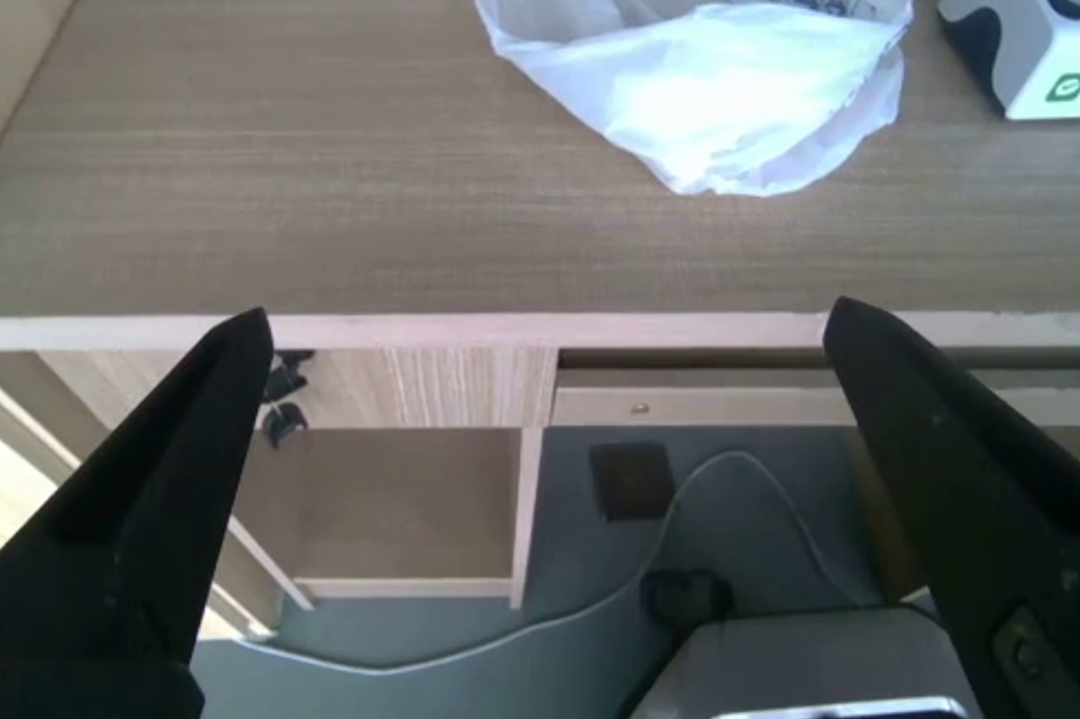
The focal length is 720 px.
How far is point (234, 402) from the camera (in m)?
0.110
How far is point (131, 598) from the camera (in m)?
0.079
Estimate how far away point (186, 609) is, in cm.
9.3
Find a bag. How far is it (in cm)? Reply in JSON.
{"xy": [699, 60], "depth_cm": 34.5}
